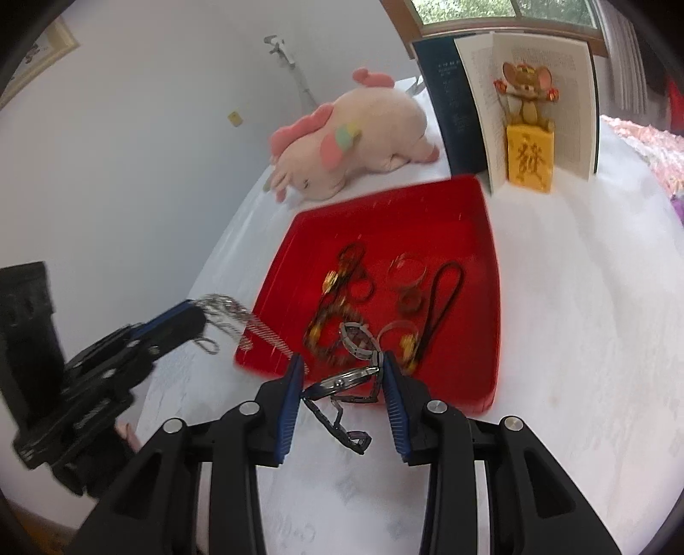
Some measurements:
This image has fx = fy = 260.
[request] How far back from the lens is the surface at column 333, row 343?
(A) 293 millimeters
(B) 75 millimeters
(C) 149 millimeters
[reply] A
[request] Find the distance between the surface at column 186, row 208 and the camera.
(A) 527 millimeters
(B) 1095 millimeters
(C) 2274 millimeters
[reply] B
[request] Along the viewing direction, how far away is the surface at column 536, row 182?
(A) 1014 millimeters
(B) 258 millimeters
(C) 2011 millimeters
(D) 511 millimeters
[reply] B
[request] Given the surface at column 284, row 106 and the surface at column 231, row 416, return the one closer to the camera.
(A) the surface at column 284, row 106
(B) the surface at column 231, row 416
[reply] B
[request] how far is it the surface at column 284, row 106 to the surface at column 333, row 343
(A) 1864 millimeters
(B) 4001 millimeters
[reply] A
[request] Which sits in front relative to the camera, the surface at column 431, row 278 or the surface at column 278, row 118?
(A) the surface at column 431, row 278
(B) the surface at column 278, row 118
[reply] A
